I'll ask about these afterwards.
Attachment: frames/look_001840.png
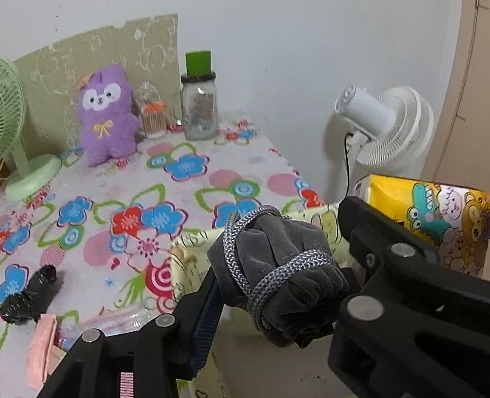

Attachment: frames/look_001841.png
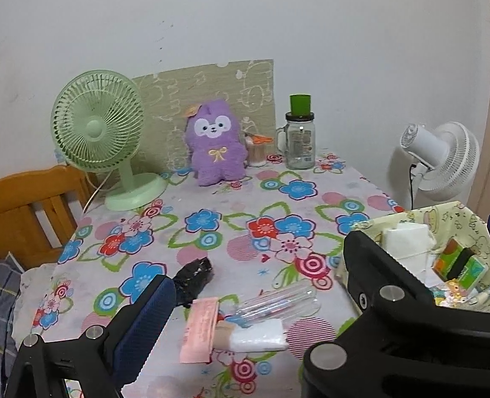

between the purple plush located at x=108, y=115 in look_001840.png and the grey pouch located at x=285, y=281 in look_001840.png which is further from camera The purple plush
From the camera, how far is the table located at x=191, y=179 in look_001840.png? 43.4 centimeters
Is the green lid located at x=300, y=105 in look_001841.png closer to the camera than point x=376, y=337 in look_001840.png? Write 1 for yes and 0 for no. 0
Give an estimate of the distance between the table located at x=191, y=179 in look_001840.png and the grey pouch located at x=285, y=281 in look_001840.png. 36.9 centimeters
